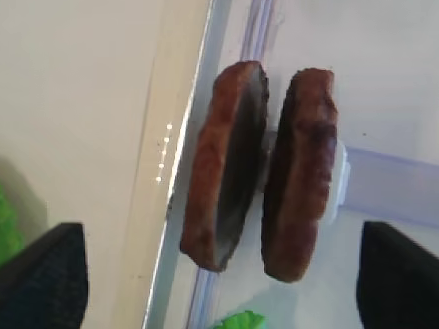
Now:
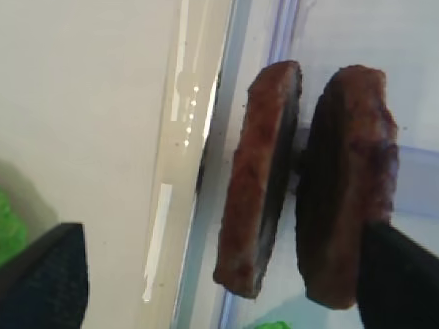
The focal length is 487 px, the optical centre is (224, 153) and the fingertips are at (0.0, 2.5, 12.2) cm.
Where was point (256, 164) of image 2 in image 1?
[216, 141]
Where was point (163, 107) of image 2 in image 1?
[146, 112]
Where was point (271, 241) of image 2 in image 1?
[239, 228]
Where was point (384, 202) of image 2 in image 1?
[323, 173]
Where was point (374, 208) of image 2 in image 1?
[315, 178]
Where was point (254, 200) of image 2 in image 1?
[214, 172]
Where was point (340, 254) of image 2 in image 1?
[288, 222]
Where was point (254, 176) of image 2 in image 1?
[214, 151]
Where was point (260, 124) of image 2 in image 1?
[221, 108]
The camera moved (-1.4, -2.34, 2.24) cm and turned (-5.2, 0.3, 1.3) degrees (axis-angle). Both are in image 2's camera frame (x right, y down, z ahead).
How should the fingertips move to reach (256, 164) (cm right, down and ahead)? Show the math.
Same point in image 1: (216, 141)
Lens distortion: small
With the camera's turn undone = (216, 141) rotated by (5.2, -0.3, -1.3) degrees = (213, 97)
Shift in y = 97 − 164 = -67 px
Pixels from centre = 97 − 153 = -56 px
Depth = (focal length × move down − pixels from centre × move ahead) / shift = (487 × (-2.34) − (-56) × 2.24) / (-67) = (-1139.58 − (-125.44)) / (-67) = -1014.14 / (-67) = 15.1 cm
Right of the camera = (x − centre x) × depth / focal length = (256 − 224) × 15.1 / 487 = 1.0 cm
Down from the camera = (y − centre y) × depth / focal length = (164 − 153) × 15.1 / 487 = 0.3 cm
Offset = (right, down, depth) − fingertips = (1.0, 0.3, 15.1) − (0.0, 2.5, 12.2) = (1.0, -2.2, 2.9) cm
If I closed now, would that point be between the fingertips? no
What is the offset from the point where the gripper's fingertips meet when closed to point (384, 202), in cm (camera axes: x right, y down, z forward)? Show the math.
Same point in image 1: (323, 173)
Lens distortion: small
With the camera's turn undone = (323, 173) rotated by (5.2, -0.3, -1.3) degrees = (320, 127)
Shift in y = 127 − 202 = -75 px
Pixels from centre = 127 − 153 = -26 px
Depth = (focal length × move down − pixels from centre × move ahead) / shift = (487 × (-2.34) − (-26) × 2.24) / (-75) = (-1139.58 − (-58.24)) / (-75) = -1081.34 / (-75) = 14.4 cm
Right of the camera = (x − centre x) × depth / focal length = (384 − 224) × 14.4 / 487 = 4.7 cm
Down from the camera = (y − centre y) × depth / focal length = (202 − 153) × 14.4 / 487 = 1.4 cm
Offset = (right, down, depth) − fingertips = (4.7, 1.4, 14.4) − (0.0, 2.5, 12.2) = (4.7, -1.1, 2.2) cm
If I closed now, would that point be between the fingertips? no
